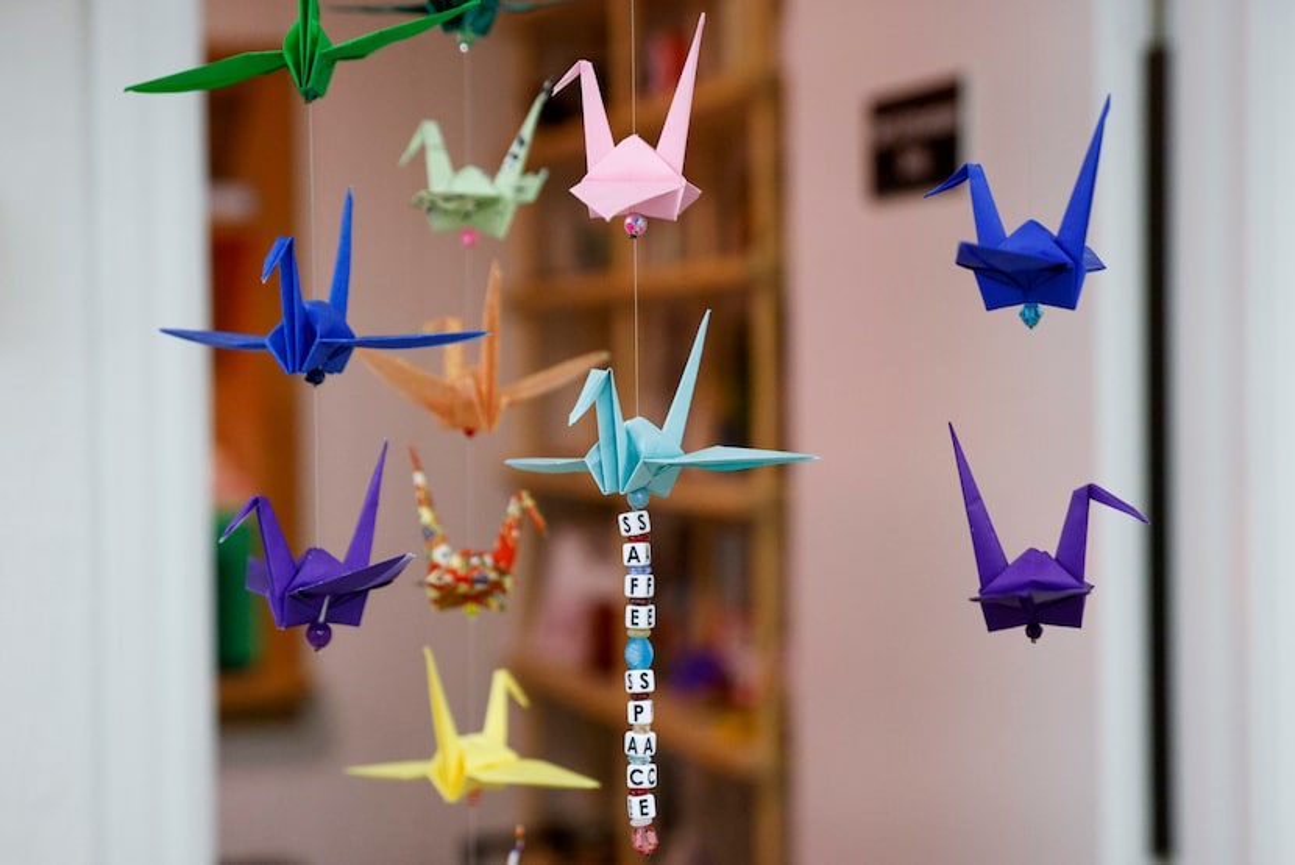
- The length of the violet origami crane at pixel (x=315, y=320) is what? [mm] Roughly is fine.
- 72 mm
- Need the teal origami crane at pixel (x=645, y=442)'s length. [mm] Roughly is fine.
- 69 mm
